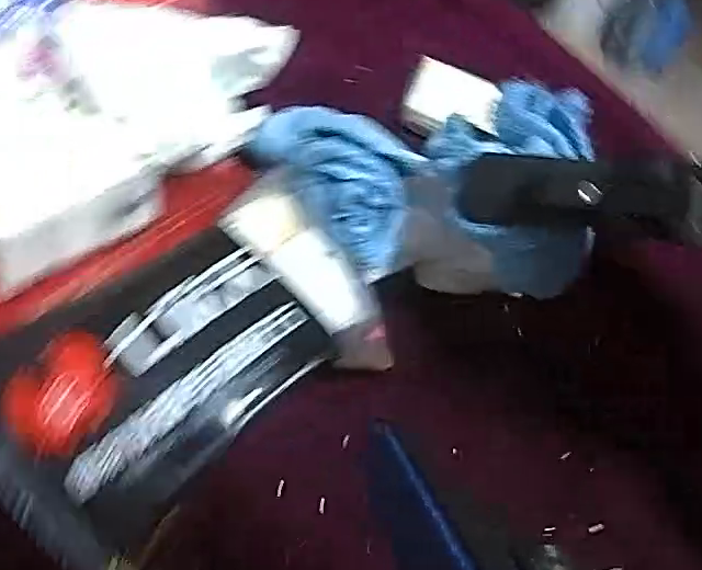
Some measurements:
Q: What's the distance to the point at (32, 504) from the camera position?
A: Approximately 139 mm.
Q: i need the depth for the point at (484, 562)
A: Approximately 84 mm.
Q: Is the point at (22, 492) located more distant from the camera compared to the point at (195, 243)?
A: No.
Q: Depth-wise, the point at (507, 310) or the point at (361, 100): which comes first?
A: The point at (507, 310).
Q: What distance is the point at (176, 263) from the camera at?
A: Approximately 169 mm.
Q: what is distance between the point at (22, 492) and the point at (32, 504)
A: Approximately 4 mm.
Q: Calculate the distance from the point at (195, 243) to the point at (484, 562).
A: Approximately 118 mm.
